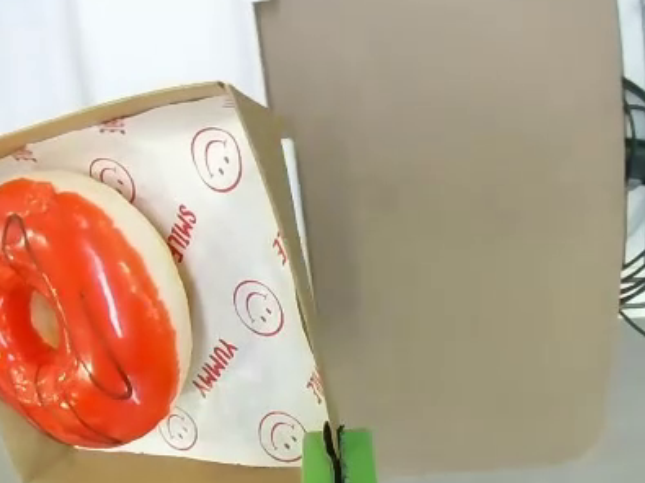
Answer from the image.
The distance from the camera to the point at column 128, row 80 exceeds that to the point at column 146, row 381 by 25 centimetres.
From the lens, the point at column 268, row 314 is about 17 centimetres away.
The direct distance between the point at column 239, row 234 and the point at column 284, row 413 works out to 6 centimetres.
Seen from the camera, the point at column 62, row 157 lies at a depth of 17 centimetres.
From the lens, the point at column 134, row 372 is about 16 centimetres away.
